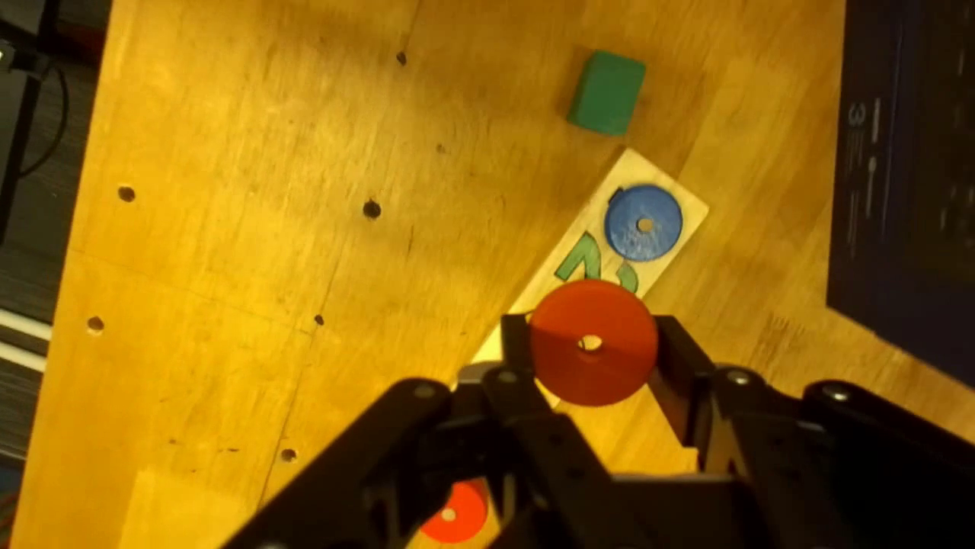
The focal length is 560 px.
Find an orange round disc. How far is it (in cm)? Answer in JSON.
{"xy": [597, 378], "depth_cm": 16.3}
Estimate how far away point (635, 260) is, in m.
0.282
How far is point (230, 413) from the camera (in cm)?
33.3
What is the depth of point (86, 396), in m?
0.333
